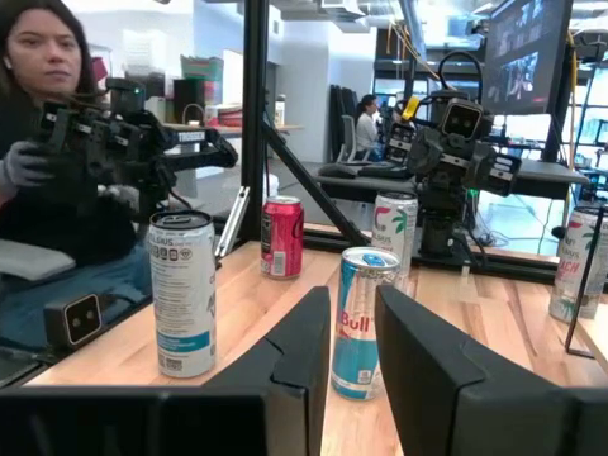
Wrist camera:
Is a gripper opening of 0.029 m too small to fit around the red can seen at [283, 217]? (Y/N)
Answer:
Y
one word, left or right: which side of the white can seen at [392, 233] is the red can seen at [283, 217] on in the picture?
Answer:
left
